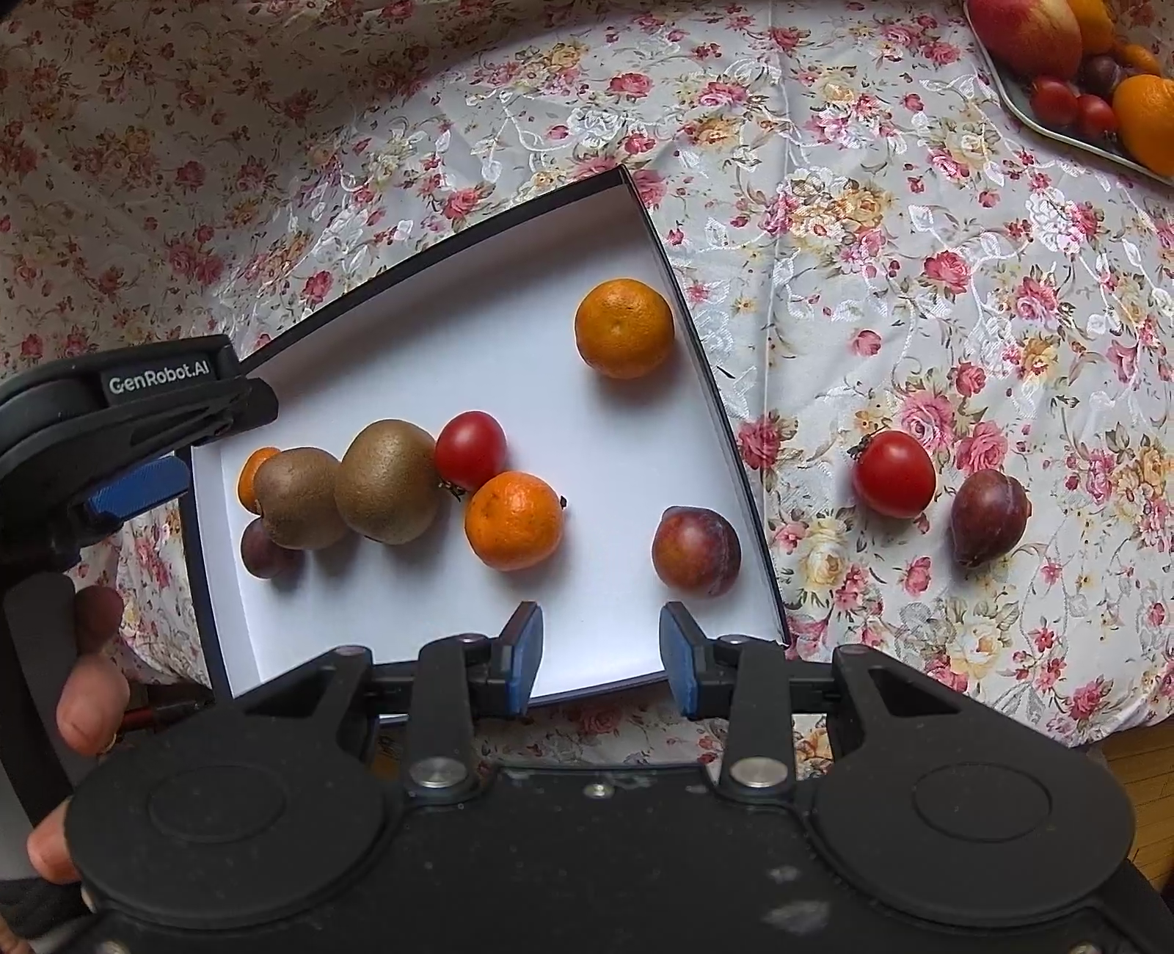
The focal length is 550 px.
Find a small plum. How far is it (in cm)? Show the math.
Location: (695, 544)
Edges: (652, 546), (740, 556)
Apparent span = sqrt((740 - 652)^2 + (556 - 546)^2) = 89 px
Real span: about 3.5 cm
Distance = focal length * real span / apparent span = 550 * 3.5 / 89 = 21.6 cm
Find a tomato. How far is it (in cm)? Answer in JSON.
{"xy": [894, 478], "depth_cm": 18.8}
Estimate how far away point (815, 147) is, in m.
0.228
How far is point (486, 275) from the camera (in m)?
0.257
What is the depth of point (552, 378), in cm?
24.9
